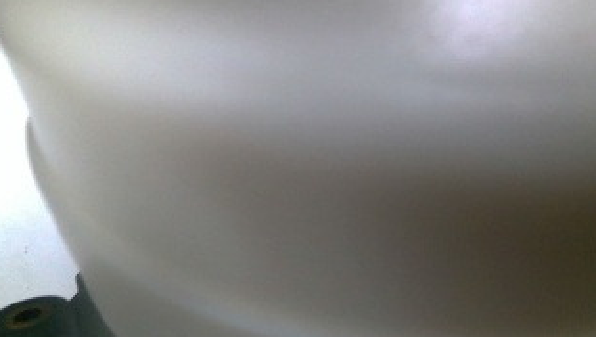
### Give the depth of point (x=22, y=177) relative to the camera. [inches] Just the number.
8.1

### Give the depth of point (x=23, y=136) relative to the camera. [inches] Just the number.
9.2

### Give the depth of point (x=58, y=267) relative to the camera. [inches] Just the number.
6.4

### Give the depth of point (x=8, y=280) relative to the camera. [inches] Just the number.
6.2

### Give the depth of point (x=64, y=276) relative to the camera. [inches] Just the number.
6.2

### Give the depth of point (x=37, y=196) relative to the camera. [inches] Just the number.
7.7

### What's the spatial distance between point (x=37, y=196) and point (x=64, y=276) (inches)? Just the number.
2.2

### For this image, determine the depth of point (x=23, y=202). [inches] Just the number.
7.6

